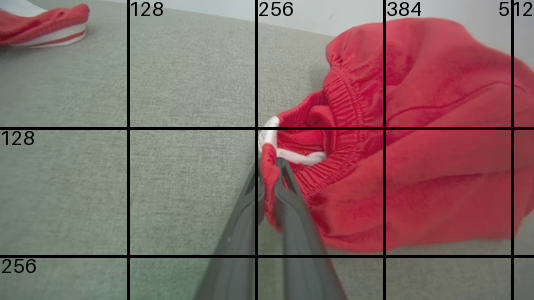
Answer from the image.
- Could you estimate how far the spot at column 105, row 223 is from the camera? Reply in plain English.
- 10.3 cm from the camera.
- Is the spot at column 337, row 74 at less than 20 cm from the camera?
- Yep
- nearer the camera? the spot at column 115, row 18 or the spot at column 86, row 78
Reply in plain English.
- The spot at column 86, row 78, it seems.
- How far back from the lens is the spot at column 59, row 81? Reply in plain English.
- Close to 15.2 cm.
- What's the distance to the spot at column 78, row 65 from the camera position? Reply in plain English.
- About 16.7 cm.
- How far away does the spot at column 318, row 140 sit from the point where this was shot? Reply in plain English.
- 14.8 cm or so.
